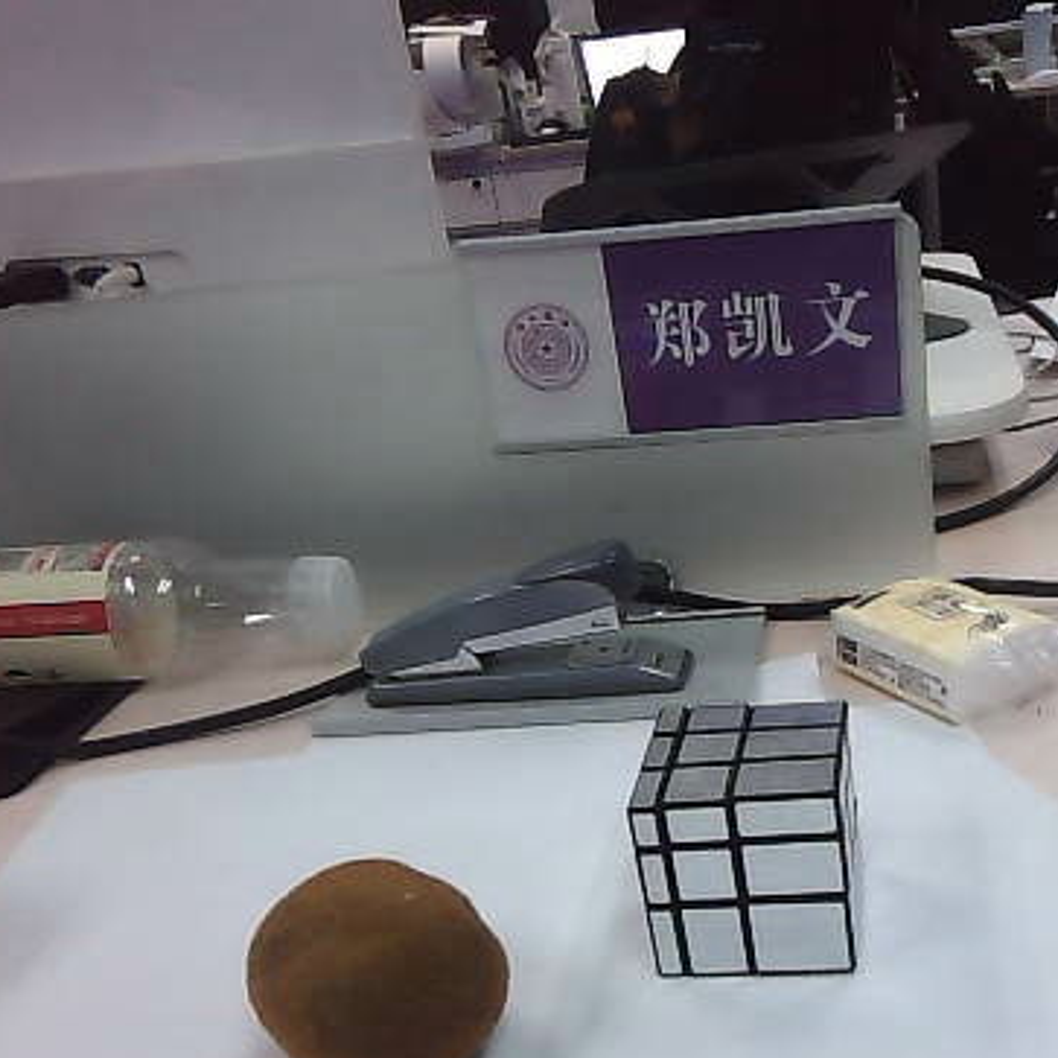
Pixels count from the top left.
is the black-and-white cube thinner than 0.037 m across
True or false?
False
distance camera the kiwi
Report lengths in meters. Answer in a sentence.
The kiwi lies at roughly 0.328 m from the camera.
